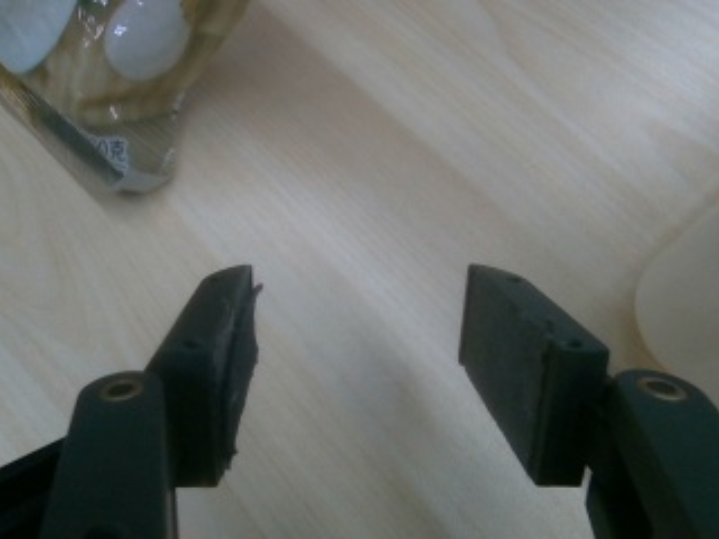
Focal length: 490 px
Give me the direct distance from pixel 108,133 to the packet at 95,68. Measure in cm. Approximately 2.0 centimetres.
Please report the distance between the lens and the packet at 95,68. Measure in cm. Approximately 13.4 centimetres.
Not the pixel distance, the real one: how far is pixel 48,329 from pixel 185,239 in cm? Approximately 4.9 centimetres.
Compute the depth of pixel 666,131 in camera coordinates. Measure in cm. Approximately 17.9 centimetres.
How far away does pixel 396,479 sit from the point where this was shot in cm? Approximately 12.9 centimetres.
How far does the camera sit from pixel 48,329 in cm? Approximately 13.9 centimetres.
